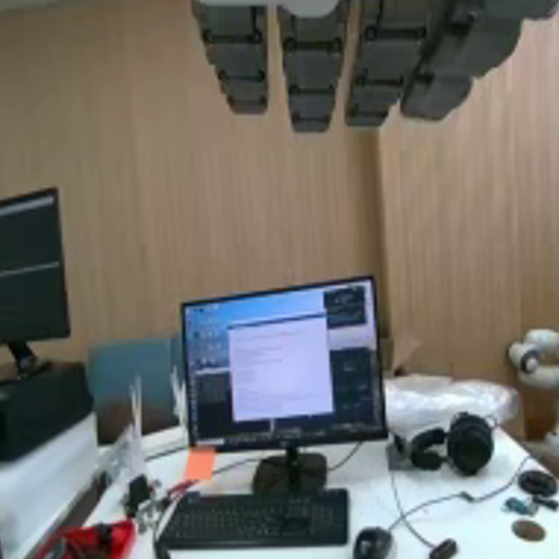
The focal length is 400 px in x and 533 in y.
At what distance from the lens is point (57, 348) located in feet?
9.640

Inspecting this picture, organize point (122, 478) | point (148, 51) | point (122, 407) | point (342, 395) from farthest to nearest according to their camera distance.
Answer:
1. point (148, 51)
2. point (122, 407)
3. point (122, 478)
4. point (342, 395)

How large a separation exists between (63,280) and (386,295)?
1968 millimetres

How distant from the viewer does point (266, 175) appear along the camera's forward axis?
2796 millimetres

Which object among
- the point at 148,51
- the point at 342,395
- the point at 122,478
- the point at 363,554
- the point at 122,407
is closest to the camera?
the point at 363,554

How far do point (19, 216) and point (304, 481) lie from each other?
3.272 feet

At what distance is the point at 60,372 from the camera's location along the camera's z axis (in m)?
1.226

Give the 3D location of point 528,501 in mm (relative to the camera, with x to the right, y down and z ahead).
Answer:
(554, 373, 873)

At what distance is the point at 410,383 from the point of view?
1.222 m

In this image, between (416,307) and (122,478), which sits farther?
(416,307)

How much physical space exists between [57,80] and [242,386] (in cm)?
259.8

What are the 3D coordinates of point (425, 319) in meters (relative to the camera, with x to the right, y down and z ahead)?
(0.928, 0.191, 2.546)

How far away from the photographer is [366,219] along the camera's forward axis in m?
2.779

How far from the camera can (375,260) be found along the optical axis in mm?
2793

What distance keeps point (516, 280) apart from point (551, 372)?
46.4 centimetres

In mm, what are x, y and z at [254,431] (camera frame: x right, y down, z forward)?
(-68, 310, 1091)

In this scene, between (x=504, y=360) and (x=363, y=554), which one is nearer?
(x=363, y=554)

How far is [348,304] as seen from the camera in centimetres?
106.5

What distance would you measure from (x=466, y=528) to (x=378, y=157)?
198.1cm

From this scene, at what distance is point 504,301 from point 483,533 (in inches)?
79.51

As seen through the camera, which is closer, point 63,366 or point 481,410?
point 481,410

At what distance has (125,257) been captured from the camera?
9.481ft

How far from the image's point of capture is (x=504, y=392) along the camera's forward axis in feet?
3.823
